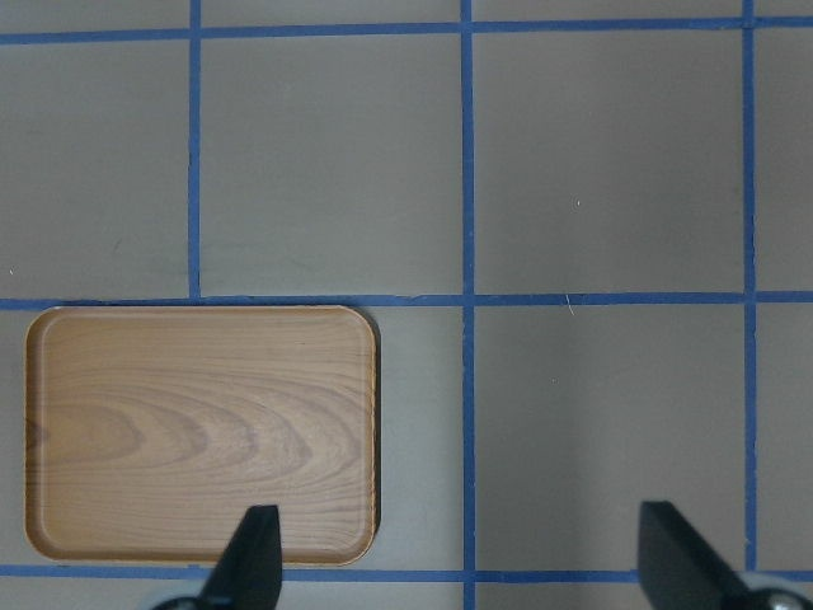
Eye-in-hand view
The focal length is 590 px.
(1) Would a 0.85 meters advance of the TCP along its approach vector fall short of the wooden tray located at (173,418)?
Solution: Nope.
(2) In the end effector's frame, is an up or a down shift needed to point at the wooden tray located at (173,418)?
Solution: Down.
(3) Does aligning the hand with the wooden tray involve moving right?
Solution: Nope.
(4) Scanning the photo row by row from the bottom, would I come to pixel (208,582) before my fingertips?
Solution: Yep.
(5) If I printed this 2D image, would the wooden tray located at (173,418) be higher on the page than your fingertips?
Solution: Yep.
